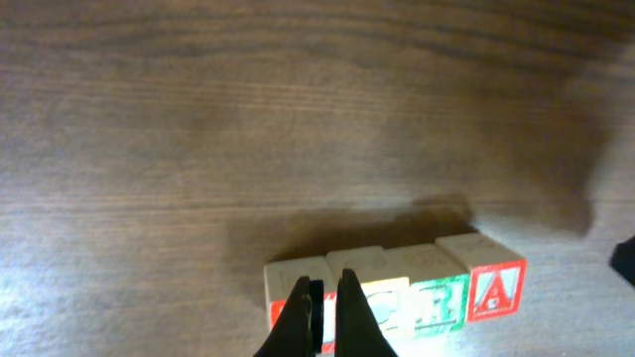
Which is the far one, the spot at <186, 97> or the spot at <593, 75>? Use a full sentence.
Between the spot at <186, 97> and the spot at <593, 75>, the more distant from the lens is the spot at <593, 75>.

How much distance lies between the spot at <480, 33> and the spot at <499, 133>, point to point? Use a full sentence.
As the crow flies, the spot at <480, 33> to the spot at <499, 133> is 5.1 centimetres.

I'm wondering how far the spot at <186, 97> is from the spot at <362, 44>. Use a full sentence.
The actual distance between the spot at <362, 44> and the spot at <186, 97> is close to 7.8 centimetres.

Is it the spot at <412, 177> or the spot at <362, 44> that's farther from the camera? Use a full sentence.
Comparing the spot at <362, 44> and the spot at <412, 177>, the more distant object is the spot at <412, 177>.

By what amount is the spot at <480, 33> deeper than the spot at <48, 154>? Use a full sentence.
Along the optical axis, the spot at <480, 33> is offset behind the spot at <48, 154> by 2.7 centimetres.

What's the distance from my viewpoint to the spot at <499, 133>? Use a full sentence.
The photo places the spot at <499, 133> at a depth of 16.5 centimetres.

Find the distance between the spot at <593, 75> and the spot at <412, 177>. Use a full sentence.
The distance separating the spot at <593, 75> and the spot at <412, 177> is roughly 11.4 centimetres.

